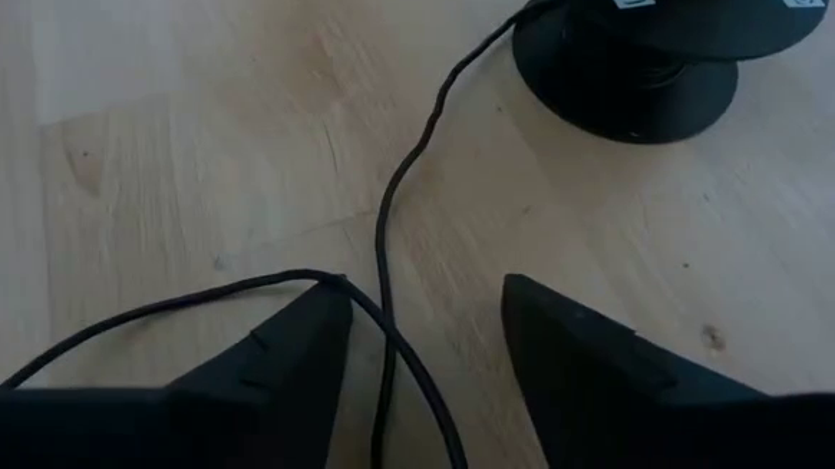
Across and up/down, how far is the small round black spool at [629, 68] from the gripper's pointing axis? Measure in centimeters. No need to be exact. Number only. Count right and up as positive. (6, 5)
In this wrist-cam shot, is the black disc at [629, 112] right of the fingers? Yes
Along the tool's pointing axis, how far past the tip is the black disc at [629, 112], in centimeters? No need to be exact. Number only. 4
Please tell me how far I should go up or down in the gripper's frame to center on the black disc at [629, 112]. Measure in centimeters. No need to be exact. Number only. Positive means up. 4
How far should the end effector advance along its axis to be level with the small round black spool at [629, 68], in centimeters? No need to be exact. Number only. 4
